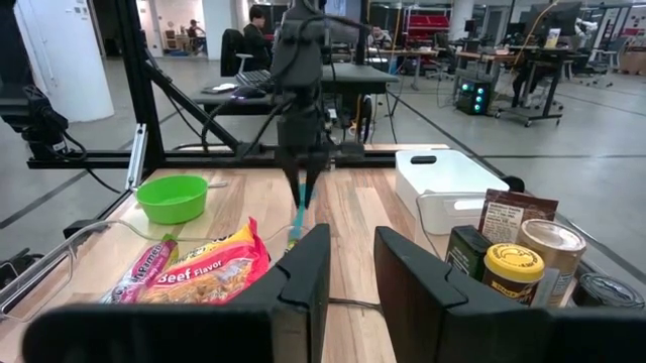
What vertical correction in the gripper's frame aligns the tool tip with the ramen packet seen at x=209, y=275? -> Down 11.0 centimetres.
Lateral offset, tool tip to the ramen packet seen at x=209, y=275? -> Left 10.5 centimetres.
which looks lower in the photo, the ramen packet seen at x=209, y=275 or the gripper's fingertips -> The ramen packet seen at x=209, y=275.
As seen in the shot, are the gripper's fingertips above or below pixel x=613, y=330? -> Above.
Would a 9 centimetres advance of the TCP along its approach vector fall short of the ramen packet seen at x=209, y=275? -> Yes.
